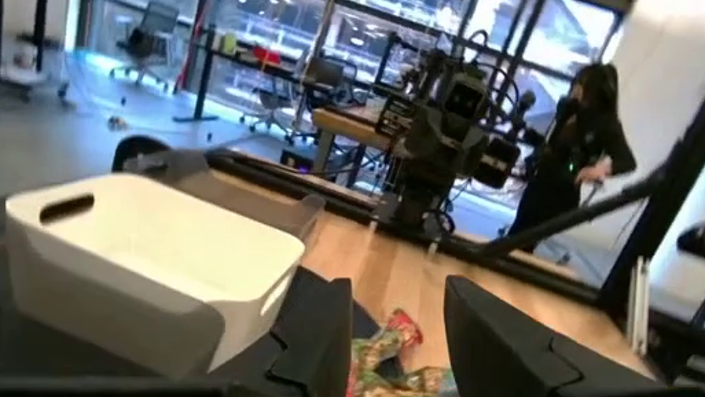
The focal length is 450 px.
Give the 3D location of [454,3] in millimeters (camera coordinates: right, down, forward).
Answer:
(948, -1813, 4209)

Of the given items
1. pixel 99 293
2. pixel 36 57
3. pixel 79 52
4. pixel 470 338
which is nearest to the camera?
pixel 470 338

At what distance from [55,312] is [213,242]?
0.469ft

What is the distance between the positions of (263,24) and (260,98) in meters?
0.743

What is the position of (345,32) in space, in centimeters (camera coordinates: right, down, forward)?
(-6.6, -162.5, 444.7)

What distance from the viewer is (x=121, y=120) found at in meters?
3.796

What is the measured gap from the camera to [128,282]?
28.1 centimetres

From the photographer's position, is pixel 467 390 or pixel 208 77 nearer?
pixel 467 390

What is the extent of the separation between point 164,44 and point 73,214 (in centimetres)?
506.5

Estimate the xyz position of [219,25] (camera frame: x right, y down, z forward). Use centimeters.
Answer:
(-137.3, -178.0, 469.0)

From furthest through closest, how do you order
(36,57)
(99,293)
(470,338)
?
(36,57) → (99,293) → (470,338)

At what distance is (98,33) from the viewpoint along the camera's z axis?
16.251ft

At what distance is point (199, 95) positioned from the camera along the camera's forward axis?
469.5 centimetres

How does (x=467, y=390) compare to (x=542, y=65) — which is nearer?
(x=467, y=390)

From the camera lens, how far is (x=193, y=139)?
12.612 feet

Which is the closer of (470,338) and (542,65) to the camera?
(470,338)

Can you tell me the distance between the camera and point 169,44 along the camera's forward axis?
4819 mm

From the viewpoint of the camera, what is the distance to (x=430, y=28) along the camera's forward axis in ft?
14.041

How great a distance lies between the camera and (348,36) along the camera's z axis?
444.7cm

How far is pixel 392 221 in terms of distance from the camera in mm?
761

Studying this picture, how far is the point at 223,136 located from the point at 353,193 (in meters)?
3.581

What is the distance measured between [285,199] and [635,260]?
0.583 m

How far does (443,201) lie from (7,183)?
2.479 metres
